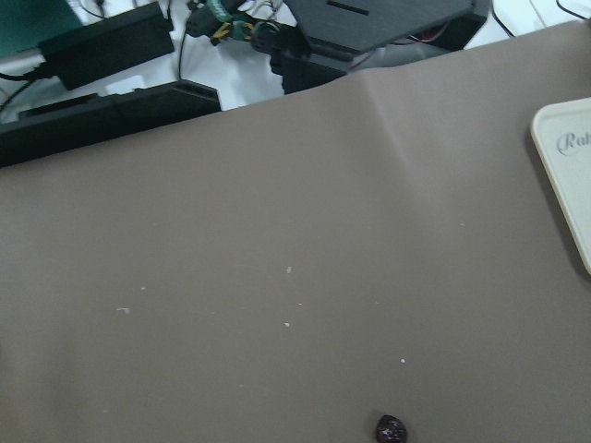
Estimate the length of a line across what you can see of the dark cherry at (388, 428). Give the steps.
Real size: about 2.8 cm
Opposite edges: (375, 428), (405, 428)
Size in pixels = 405 - 375 = 30 px
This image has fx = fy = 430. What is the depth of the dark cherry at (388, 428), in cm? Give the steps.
Distance = focal length * real size / size in pixels = 430 * 2.8 / 30 = 40.1 cm
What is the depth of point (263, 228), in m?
0.459
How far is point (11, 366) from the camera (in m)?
0.411
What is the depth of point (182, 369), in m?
0.414
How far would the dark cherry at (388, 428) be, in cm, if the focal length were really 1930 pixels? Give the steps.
Distance = focal length * real size / size in pixels = 1930 * 2.8 / 30 = 180.1 cm
